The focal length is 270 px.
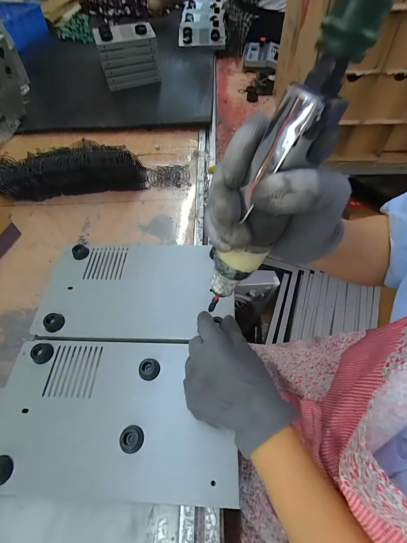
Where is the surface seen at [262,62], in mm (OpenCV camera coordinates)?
(168, -597, 761)

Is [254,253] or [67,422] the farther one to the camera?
[67,422]

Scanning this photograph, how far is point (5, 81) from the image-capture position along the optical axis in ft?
1.913

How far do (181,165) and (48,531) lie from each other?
1.885ft

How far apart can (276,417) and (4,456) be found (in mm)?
280

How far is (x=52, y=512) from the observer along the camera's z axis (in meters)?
0.261

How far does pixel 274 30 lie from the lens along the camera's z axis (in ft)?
2.921

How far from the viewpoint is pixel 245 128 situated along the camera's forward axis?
0.166 m

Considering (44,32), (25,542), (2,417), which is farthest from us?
(44,32)

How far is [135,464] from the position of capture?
0.892ft

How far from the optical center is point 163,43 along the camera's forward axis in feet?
2.978

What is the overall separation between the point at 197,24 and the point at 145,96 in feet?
1.104

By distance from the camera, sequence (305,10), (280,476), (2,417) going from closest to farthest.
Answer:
(280,476) < (2,417) < (305,10)

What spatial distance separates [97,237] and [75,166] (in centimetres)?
13.9

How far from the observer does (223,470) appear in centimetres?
26.6

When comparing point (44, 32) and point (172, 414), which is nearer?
point (172, 414)

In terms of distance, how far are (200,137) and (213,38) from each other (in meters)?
0.447

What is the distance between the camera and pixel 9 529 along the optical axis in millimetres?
258

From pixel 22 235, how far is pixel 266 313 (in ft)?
2.222

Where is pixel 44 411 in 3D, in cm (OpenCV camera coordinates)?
(-17.8, 15.7, 29.9)

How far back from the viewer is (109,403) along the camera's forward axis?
301 mm

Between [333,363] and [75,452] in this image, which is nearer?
[75,452]

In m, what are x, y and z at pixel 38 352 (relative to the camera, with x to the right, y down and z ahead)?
(-0.203, 0.099, 0.326)
